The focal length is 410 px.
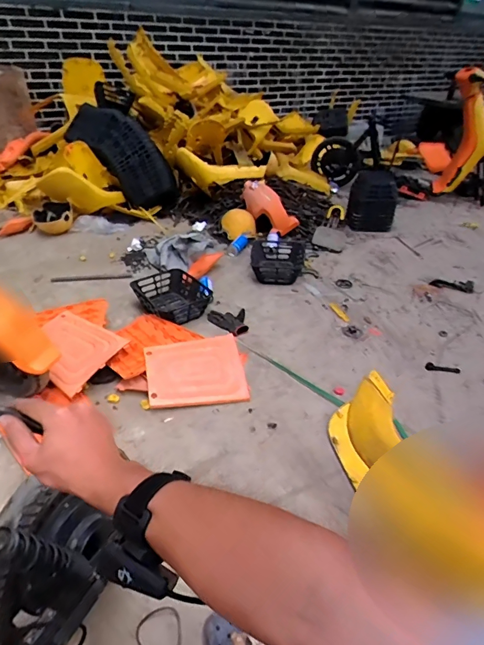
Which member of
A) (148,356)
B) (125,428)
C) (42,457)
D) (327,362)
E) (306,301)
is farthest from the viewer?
(306,301)

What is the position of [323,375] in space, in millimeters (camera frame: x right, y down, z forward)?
(302, 197, 1523)

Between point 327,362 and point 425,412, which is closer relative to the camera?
point 425,412

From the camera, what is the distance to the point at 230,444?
4.121 ft

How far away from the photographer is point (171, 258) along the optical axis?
2.17m

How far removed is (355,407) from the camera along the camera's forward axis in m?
0.84

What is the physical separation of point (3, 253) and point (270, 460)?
6.442 feet

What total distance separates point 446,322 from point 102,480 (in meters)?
1.90

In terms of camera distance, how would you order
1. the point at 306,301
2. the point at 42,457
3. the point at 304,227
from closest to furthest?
1. the point at 42,457
2. the point at 306,301
3. the point at 304,227

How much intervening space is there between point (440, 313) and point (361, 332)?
51.2 cm

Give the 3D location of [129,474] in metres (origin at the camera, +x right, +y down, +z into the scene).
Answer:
(-0.104, 0.140, 0.380)

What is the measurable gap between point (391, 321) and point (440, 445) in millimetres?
649

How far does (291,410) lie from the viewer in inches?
53.76

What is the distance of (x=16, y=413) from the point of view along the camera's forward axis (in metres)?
0.43

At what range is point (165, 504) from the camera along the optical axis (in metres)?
0.34

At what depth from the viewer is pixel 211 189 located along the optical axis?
9.196ft

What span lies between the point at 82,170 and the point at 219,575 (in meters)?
2.79

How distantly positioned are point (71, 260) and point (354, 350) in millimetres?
1582

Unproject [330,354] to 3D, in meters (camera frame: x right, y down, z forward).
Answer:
(0.353, 0.126, 1.630)

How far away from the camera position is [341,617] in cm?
24.0

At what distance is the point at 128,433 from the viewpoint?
49.67 inches

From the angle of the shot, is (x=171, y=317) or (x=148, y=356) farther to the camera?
(x=171, y=317)
